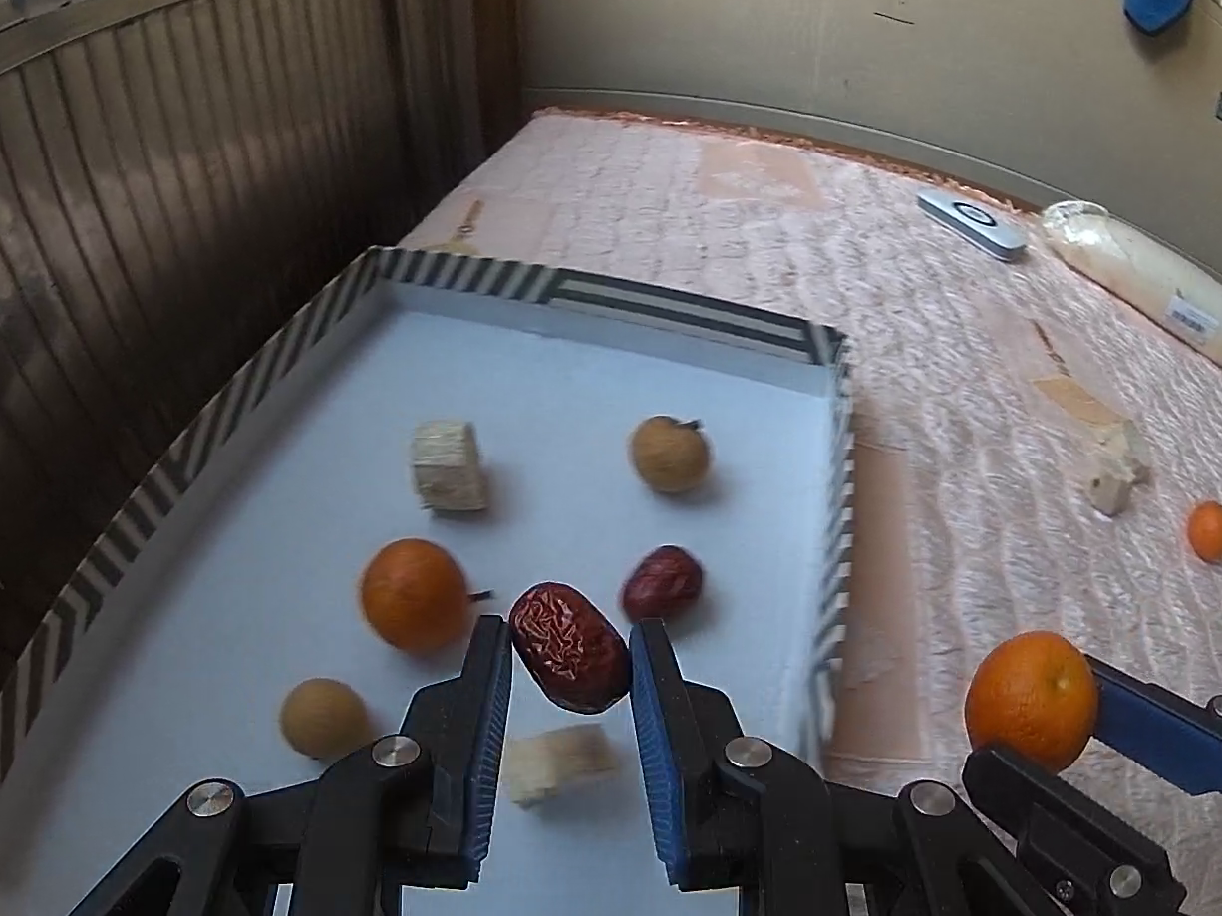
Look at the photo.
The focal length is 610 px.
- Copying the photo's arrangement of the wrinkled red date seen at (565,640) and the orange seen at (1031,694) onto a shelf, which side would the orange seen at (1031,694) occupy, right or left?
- right
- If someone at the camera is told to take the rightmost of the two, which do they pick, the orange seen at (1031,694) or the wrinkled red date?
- the orange
